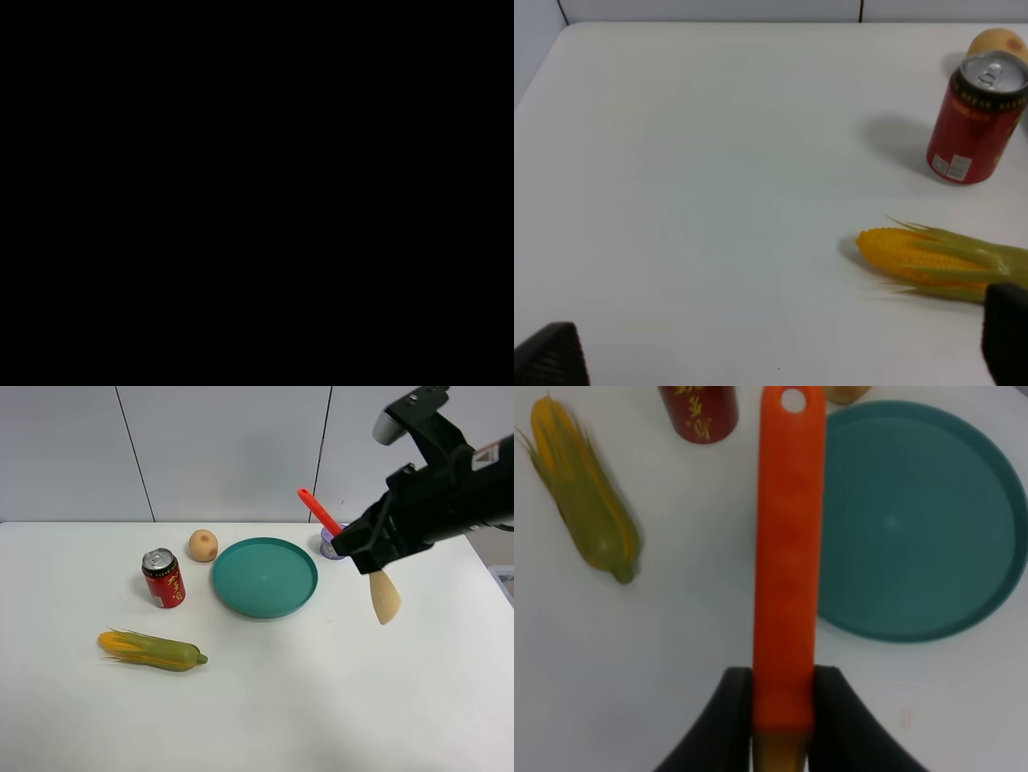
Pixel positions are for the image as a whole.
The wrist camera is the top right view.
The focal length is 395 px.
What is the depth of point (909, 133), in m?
0.452
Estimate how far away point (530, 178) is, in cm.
43.1
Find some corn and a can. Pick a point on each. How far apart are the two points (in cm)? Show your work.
Corn: pixel (932, 256), depth: about 31.8 cm
Can: pixel (978, 120), depth: about 34.2 cm
Offset in the image plane: about 12.2 cm
Depth offset = 34.2 - 31.8 = 2.4 cm
Straight-line distance = sqrt(offset in the image plane^2 + depth offset^2) = sqrt(12.2^2 + 2.4^2) = 12.4 cm
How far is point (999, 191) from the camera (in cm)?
39.4
